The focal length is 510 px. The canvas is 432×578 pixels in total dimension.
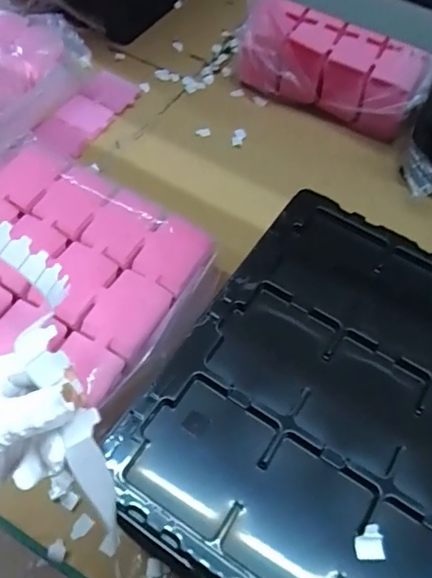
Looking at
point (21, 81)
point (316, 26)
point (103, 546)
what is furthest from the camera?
point (316, 26)

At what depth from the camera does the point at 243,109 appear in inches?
39.92

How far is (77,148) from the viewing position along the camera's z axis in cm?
94.4

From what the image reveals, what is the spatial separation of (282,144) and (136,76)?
0.339 metres

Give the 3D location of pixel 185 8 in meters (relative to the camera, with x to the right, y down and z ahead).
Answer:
(-0.071, -0.650, 1.190)

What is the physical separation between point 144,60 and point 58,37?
0.615 ft

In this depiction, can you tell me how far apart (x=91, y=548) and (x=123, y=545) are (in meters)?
0.036

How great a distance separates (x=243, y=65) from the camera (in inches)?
39.94

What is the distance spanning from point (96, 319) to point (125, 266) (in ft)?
0.281

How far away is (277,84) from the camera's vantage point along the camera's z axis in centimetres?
100.9

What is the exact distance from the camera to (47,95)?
924mm

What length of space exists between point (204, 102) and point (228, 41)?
214mm

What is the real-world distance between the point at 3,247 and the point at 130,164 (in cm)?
50.7

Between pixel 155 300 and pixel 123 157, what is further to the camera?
pixel 123 157

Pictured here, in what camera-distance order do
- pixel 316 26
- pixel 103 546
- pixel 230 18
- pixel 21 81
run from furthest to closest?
pixel 230 18, pixel 316 26, pixel 21 81, pixel 103 546

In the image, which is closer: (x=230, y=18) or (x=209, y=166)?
(x=209, y=166)

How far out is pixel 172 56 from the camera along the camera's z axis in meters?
1.079

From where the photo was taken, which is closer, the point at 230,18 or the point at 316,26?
the point at 316,26

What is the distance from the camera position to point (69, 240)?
0.672m

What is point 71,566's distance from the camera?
22.28 inches

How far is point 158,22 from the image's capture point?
1.170 metres

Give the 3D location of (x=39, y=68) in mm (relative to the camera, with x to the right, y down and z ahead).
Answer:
(-326, -408, 939)

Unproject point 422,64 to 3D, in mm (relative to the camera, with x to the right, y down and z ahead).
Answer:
(380, -414, 949)
